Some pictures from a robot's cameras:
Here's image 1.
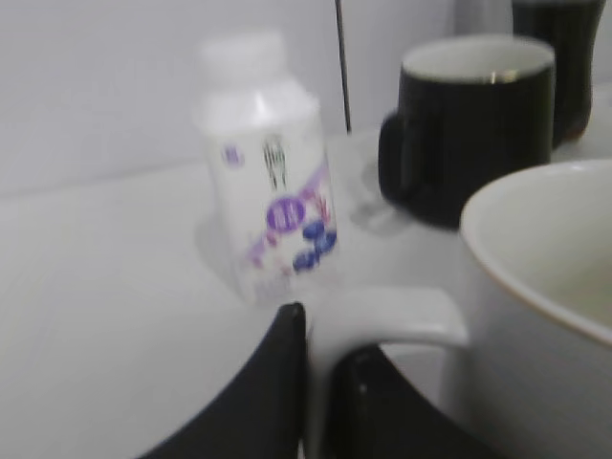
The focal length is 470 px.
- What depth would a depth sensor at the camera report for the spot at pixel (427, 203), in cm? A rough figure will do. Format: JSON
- {"value_cm": 27}
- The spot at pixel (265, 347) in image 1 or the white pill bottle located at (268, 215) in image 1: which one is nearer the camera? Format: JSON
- {"value": "spot at pixel (265, 347) in image 1"}
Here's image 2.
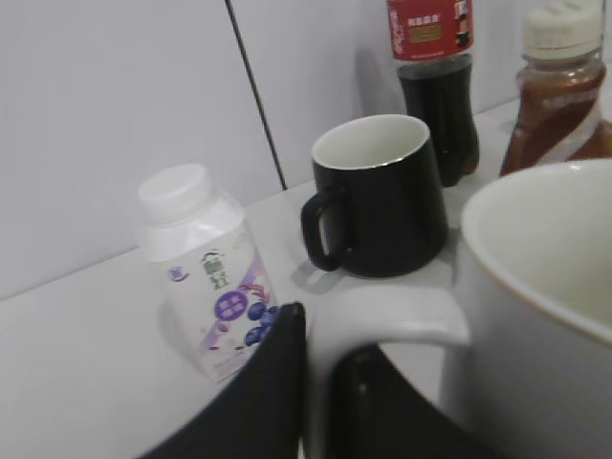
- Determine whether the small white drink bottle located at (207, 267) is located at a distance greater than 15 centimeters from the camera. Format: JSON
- {"value": true}
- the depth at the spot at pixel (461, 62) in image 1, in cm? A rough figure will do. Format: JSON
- {"value_cm": 29}
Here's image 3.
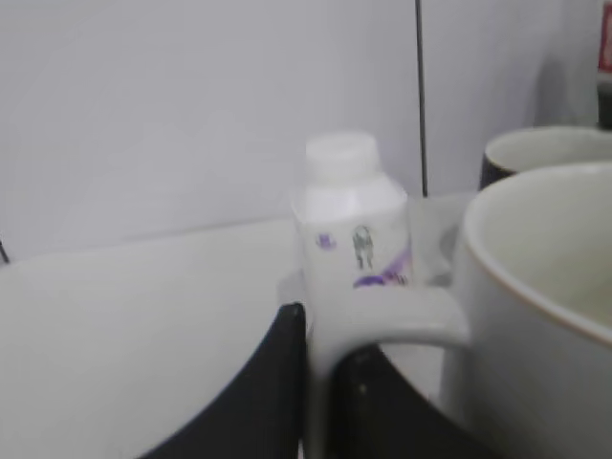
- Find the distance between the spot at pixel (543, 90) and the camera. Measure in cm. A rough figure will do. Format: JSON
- {"value_cm": 40}
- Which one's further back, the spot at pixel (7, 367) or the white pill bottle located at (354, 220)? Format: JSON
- {"value": "spot at pixel (7, 367)"}
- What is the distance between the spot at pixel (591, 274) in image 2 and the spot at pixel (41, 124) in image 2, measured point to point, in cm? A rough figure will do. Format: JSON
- {"value_cm": 38}
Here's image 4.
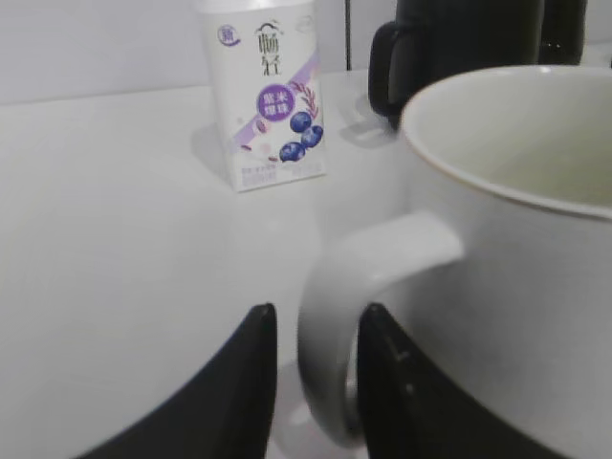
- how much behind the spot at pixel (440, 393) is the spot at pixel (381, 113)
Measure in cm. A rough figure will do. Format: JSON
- {"value_cm": 20}
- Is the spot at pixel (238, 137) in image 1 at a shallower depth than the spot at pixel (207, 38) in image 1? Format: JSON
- {"value": true}
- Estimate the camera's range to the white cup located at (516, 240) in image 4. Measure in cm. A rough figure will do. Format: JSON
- {"value_cm": 9}
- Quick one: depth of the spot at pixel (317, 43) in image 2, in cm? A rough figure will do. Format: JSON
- {"value_cm": 42}
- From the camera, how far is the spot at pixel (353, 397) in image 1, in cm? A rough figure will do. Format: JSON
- {"value_cm": 8}
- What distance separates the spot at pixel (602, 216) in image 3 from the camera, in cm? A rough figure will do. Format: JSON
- {"value_cm": 12}
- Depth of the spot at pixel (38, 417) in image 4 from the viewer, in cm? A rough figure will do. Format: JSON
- {"value_cm": 15}
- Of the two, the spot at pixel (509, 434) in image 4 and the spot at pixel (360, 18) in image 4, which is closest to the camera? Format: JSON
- {"value": "spot at pixel (509, 434) in image 4"}
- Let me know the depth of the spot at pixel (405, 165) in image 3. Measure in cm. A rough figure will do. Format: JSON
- {"value_cm": 42}
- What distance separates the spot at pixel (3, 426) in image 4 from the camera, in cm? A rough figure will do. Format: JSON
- {"value_cm": 15}
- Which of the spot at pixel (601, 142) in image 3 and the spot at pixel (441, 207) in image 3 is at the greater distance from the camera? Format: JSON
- {"value": "spot at pixel (441, 207) in image 3"}
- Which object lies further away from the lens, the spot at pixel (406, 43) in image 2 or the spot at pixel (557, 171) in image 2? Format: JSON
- {"value": "spot at pixel (406, 43) in image 2"}
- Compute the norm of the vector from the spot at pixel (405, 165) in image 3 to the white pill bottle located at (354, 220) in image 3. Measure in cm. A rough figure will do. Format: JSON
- {"value_cm": 22}
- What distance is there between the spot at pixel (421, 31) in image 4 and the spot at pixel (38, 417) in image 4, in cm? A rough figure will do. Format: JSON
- {"value_cm": 24}
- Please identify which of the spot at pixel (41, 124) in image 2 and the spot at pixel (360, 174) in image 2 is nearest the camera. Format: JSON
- {"value": "spot at pixel (360, 174) in image 2"}
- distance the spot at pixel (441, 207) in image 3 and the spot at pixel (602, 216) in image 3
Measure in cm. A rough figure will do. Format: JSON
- {"value_cm": 30}
